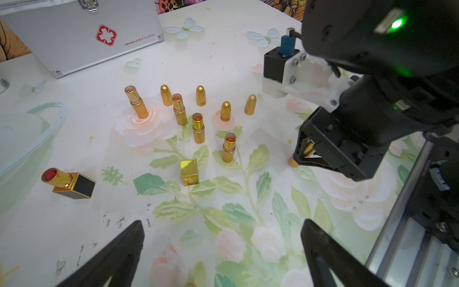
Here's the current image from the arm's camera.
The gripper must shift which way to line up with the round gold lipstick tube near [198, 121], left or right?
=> left
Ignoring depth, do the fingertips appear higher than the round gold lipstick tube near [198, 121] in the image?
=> no
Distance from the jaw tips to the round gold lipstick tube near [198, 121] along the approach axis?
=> 163 millimeters
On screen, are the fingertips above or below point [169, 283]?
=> above
